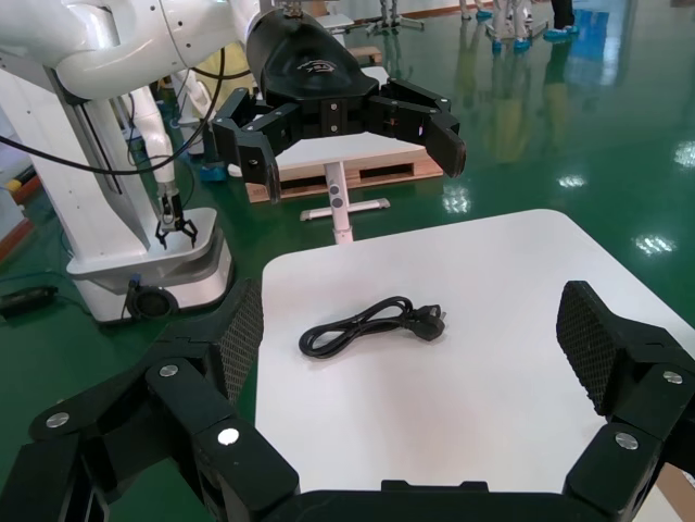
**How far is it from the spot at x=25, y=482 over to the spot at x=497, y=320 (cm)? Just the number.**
63.4

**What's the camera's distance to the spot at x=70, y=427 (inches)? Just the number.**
3.5

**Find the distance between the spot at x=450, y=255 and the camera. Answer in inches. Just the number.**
31.5

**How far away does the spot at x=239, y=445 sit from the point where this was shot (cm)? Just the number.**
7.9

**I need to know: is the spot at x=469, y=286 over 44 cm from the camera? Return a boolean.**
True

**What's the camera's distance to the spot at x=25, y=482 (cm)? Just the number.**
7.6

